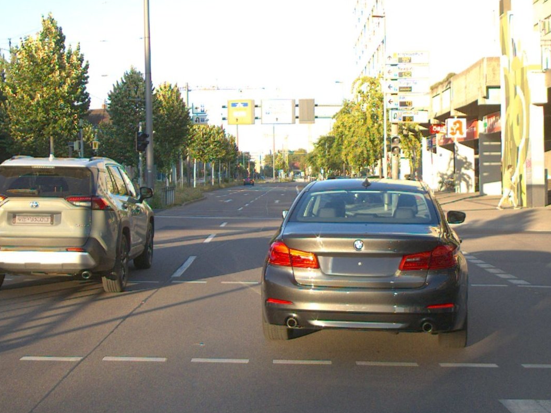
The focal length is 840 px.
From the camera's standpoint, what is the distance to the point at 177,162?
6526cm

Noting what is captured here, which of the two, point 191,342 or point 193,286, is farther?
point 193,286

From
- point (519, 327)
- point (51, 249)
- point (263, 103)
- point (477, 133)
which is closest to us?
point (519, 327)

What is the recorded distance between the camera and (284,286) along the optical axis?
675 cm

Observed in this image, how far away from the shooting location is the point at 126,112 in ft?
145

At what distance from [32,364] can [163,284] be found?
15.9 feet

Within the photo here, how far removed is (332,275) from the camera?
6579 millimetres

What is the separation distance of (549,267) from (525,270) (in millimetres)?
508

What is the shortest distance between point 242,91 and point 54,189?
58119 mm

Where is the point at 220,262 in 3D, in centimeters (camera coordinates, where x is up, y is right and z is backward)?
(-90, -93, -1430)

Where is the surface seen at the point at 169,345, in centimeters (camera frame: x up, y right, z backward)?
(-117, -94, -755)

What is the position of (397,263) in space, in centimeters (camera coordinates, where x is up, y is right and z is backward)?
(-43, 96, -667)

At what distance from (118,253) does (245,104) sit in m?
58.3

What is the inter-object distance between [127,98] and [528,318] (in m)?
37.4

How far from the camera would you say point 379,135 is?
44029 millimetres

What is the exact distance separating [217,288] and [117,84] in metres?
34.9

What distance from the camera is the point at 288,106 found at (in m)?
67.9

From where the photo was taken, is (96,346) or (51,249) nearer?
(96,346)

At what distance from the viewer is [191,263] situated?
46.8ft

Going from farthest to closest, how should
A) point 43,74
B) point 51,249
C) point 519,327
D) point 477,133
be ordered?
point 477,133, point 43,74, point 51,249, point 519,327

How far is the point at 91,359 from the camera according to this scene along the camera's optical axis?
711cm

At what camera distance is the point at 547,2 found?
7244cm
